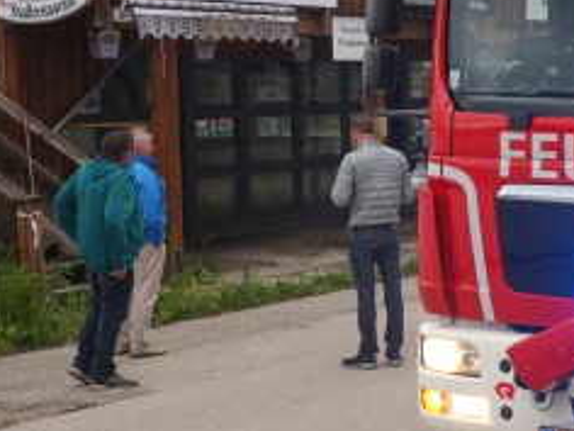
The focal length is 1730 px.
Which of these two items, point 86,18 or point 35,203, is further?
point 86,18

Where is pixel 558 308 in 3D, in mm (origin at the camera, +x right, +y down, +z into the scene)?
(909, 313, 5801)

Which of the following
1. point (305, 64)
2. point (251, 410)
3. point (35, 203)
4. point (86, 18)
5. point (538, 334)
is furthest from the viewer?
point (305, 64)

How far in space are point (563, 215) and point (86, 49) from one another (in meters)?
12.4

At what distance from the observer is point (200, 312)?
49.3 feet

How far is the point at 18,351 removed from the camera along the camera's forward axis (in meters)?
13.1

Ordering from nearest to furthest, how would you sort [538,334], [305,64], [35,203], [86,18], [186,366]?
[538,334], [186,366], [35,203], [86,18], [305,64]

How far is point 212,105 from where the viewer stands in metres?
20.4

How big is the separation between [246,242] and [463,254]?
47.6 ft

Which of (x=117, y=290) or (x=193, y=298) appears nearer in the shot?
(x=117, y=290)

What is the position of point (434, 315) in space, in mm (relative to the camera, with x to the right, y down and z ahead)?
(532, 362, 6295)

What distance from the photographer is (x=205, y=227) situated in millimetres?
20241

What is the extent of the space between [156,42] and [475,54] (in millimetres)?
10962

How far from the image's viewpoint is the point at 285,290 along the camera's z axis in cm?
1619

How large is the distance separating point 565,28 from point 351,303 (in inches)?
385

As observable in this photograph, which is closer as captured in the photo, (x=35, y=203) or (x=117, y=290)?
(x=117, y=290)

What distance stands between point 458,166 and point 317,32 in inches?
514

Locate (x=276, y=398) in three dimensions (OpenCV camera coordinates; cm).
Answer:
(-6, 111, 1074)

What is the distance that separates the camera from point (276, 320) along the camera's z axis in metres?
14.7

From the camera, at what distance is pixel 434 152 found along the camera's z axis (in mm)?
6189

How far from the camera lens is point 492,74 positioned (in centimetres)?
611

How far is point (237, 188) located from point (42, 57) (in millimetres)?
4167

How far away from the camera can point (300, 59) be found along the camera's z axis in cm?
2028
